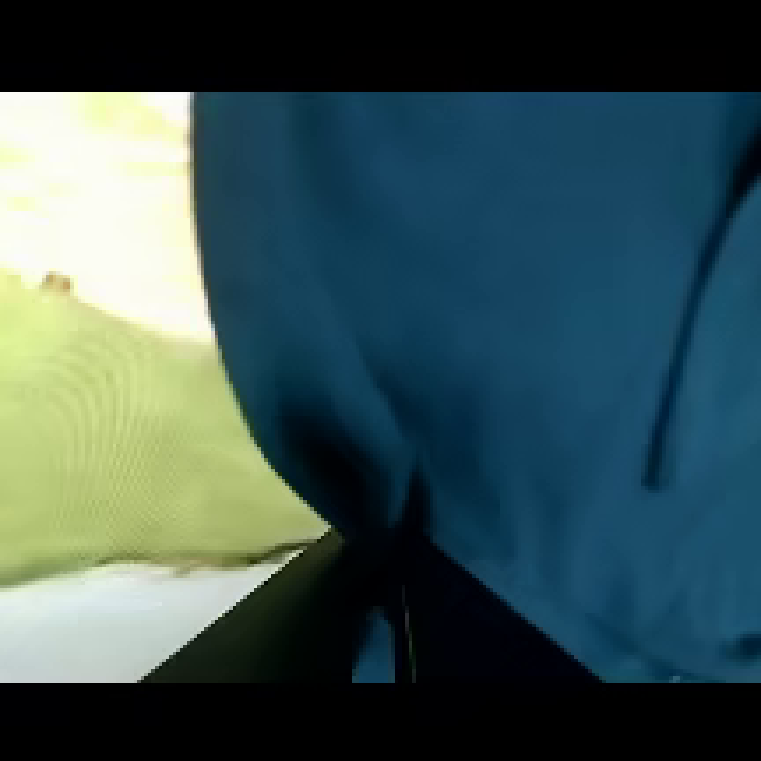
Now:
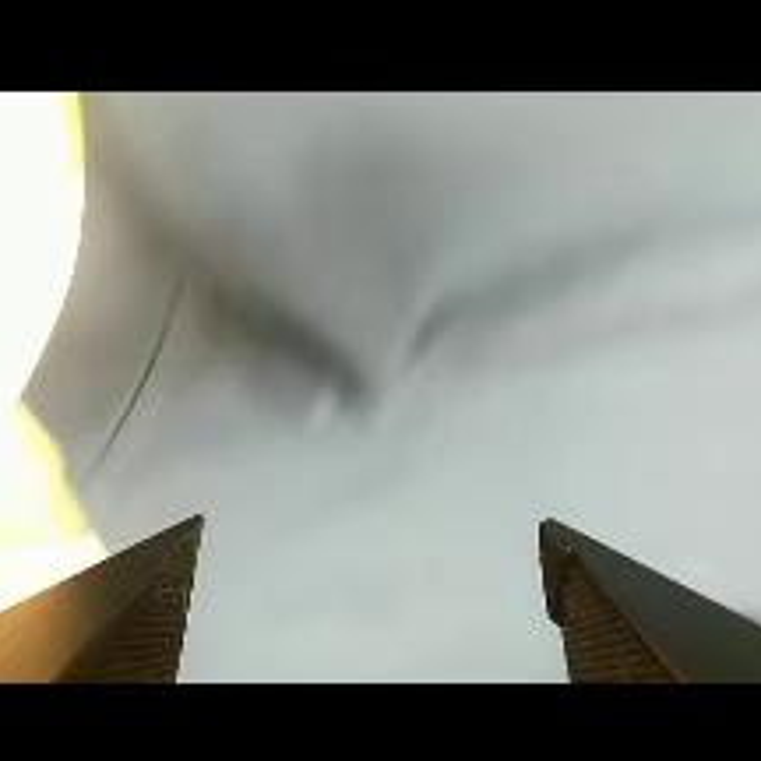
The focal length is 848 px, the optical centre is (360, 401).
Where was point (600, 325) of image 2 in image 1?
out of view
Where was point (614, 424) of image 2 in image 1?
out of view
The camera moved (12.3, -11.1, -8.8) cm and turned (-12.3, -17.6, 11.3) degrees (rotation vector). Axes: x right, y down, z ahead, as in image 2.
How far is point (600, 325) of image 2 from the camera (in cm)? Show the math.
Same point in image 1: out of view, so can't triangulate
Estimated depth ≈ 27.1 cm
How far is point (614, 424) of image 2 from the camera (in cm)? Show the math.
Same point in image 1: out of view, so can't triangulate
Estimated depth ≈ 30.1 cm
